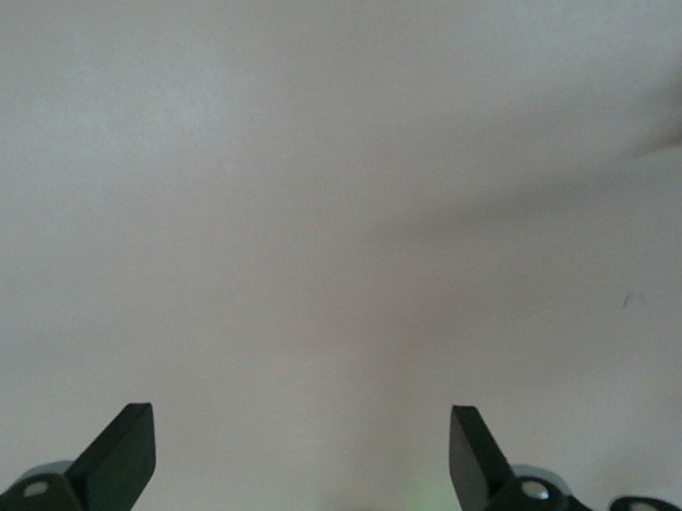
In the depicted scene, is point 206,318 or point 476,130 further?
point 206,318

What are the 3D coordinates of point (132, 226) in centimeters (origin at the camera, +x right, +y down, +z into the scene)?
(-23.9, -3.4, 57.1)

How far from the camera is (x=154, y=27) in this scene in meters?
0.513

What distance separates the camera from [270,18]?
0.513m

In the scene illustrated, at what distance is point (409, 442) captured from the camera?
2.163 feet

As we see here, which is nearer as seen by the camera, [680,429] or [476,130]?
[476,130]

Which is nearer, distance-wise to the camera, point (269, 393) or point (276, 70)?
point (276, 70)

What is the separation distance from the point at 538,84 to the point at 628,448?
485mm

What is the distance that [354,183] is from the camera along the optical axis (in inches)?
22.18

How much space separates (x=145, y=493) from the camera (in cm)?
67.4

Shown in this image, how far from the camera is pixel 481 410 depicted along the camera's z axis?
648 mm

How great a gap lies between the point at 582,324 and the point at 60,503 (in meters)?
0.625

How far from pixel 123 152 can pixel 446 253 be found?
382 millimetres

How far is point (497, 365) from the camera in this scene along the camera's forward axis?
0.631m

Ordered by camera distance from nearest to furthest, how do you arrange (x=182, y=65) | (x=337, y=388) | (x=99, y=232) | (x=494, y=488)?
(x=494, y=488), (x=182, y=65), (x=99, y=232), (x=337, y=388)

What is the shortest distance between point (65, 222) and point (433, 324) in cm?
44.8

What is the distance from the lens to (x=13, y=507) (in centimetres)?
10.1

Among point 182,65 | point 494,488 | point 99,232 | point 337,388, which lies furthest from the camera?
point 337,388

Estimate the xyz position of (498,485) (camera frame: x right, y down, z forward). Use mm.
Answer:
(36, 52, 114)

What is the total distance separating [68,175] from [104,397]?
280 mm

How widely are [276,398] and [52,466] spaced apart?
1.033ft

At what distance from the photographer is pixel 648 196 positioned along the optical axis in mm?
576

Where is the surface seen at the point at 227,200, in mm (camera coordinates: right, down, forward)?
(-128, -62, 565)
